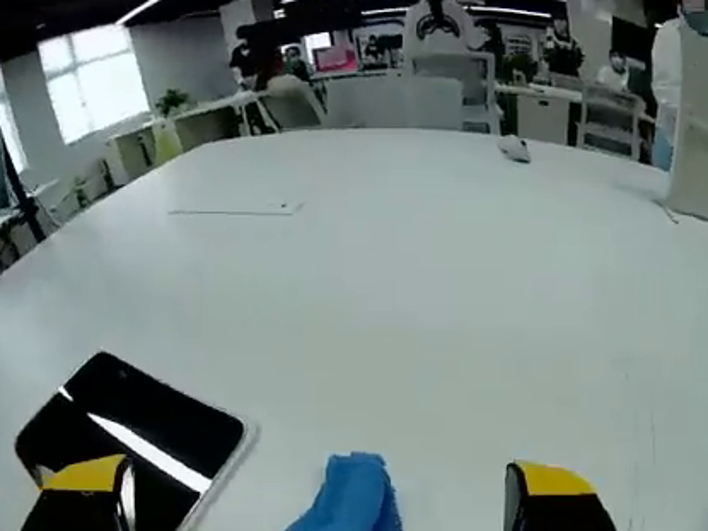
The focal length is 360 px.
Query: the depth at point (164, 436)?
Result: Roughly 0.223 metres.
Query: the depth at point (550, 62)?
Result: Roughly 2.953 metres.
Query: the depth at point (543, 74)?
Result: Roughly 3.012 metres.
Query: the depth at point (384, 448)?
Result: Roughly 0.219 metres.
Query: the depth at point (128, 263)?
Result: Roughly 0.493 metres.
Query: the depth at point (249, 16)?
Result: Roughly 4.598 metres.
